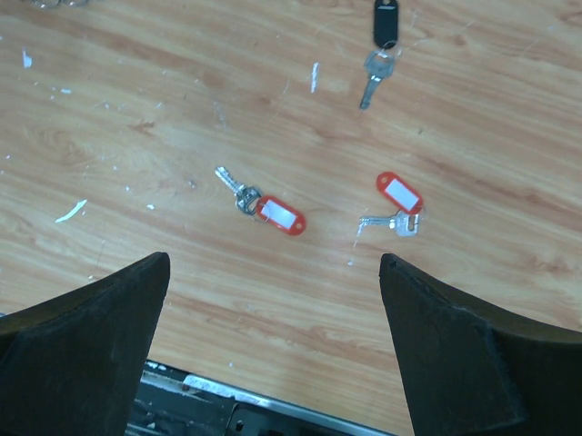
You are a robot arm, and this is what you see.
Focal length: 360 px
- lateral correction for the red-tagged key near (391, 185): Right
- finger-to-black-tagged key near (388, 14) gap: 11 inches
- the red-tagged key near (391, 185) depth along approach from the jaw tips: 6 inches
